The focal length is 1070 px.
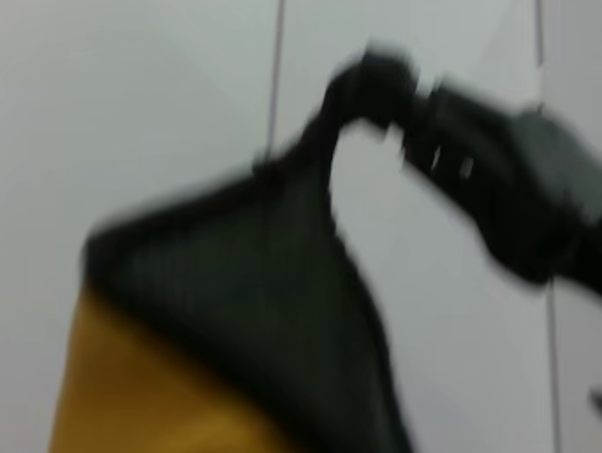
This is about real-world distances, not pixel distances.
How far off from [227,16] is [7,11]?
18.1 cm

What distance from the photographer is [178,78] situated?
2.233ft

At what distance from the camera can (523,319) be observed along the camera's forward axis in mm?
932

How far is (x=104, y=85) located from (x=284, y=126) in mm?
157

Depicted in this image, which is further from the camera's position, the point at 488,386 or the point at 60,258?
the point at 488,386

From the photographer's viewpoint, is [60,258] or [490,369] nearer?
[60,258]

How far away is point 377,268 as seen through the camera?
2.630ft

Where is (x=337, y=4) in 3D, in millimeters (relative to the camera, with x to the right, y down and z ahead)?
(28, -172, 827)

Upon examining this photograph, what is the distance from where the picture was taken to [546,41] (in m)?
1.059

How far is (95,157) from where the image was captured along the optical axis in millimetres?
617

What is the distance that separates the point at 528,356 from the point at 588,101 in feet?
0.822

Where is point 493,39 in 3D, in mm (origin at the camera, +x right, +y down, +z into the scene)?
(179, -174, 1003)

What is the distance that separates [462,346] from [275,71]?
0.271 m

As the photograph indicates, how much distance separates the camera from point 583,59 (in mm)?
1027

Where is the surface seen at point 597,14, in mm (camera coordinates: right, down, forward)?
(281, -202, 1035)

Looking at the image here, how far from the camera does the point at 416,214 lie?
85.3cm

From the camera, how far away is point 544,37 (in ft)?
3.484

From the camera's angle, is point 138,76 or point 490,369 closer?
point 138,76

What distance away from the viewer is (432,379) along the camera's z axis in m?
0.820

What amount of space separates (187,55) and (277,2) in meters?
0.111

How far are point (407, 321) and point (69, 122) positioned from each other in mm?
323
